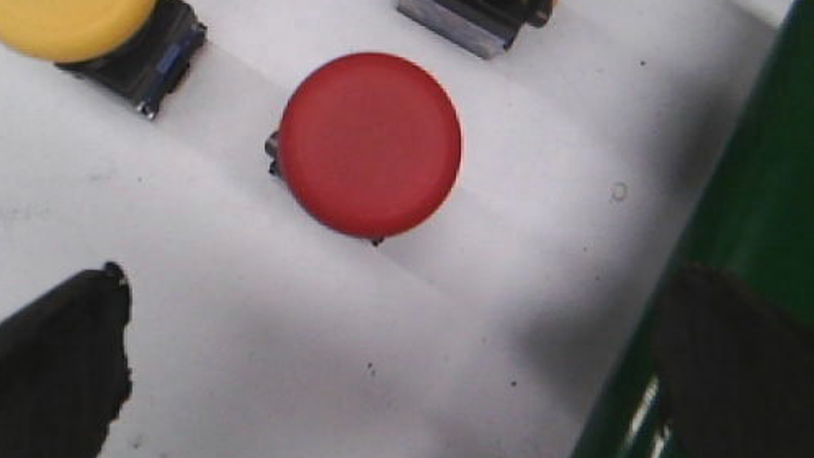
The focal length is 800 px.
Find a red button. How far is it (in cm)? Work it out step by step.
Pixel: (371, 126)
Edges: (319, 68), (421, 221)
Apparent span = sqrt((421 - 319)**2 + (221 - 68)**2) = 184 px
Physical span ~ 3.8 cm
Depth = focal length * physical span / apparent span = 800 * 3.8 / 184 = 16.5 cm
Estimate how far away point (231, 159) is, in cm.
23.7
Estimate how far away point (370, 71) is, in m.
0.169
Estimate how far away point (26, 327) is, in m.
0.091
